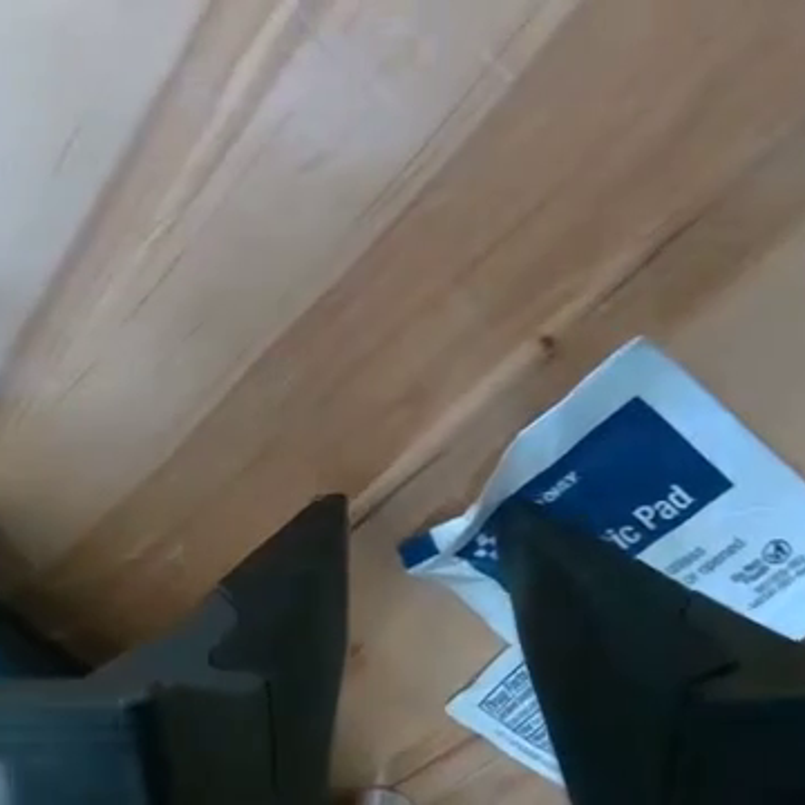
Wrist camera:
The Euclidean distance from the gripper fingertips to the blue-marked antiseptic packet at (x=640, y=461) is 32 mm.
